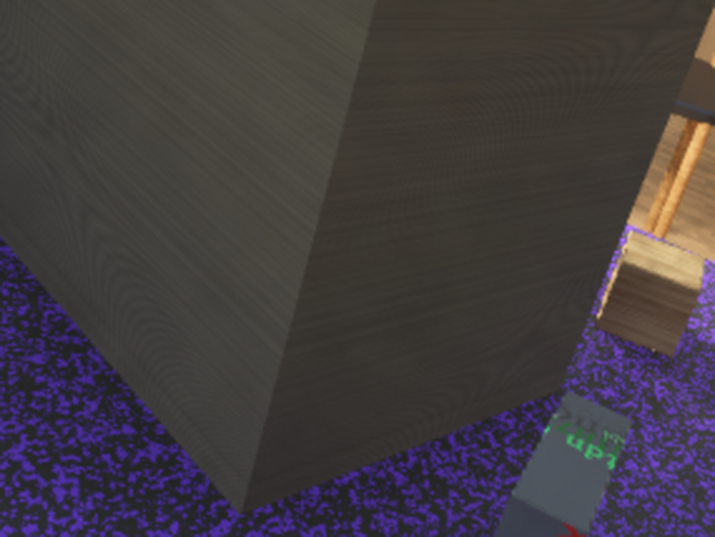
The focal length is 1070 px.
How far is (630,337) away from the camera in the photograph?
2.008 feet

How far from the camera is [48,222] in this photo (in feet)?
1.671

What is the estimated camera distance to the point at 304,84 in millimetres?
354

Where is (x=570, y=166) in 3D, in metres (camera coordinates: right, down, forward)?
(0.090, -0.043, 0.445)

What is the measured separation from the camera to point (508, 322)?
0.481 meters

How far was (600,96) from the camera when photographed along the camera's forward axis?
16.96 inches

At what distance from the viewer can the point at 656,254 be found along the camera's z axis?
0.613 metres

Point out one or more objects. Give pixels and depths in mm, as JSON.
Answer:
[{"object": "cube", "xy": [651, 294], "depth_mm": 597}]

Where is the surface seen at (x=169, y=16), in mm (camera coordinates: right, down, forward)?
(-71, -96, 408)

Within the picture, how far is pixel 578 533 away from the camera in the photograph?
1.098ft

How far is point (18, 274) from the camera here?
52.7 centimetres
